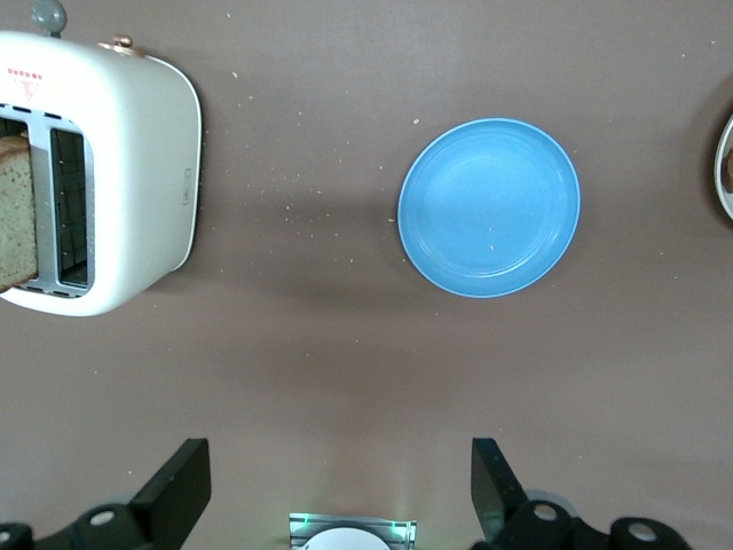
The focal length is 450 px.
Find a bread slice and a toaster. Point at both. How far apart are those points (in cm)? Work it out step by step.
Bread slice: at (18, 258), depth ~ 34.9 cm
Toaster: at (108, 114), depth ~ 32.7 cm
Gap across the image ~ 13.5 cm
Depth gap = 34.9 - 32.7 = 2.2 cm
Total distance = sqrt(gap across the image**2 + depth gap**2) = sqrt(13.5**2 + 2.2**2) = 13.7 cm
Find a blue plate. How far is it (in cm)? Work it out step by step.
Pixel: (489, 209)
Opposite edges: (422, 274), (554, 142)
Size in pixels = sqrt((554 - 422)**2 + (274 - 142)**2) = 187 px
Real size ~ 19.7 cm
Distance = focal length * real size / size in pixels = 450 * 19.7 / 187 = 47.4 cm
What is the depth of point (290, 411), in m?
0.610
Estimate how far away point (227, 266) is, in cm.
53.7
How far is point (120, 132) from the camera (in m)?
0.336
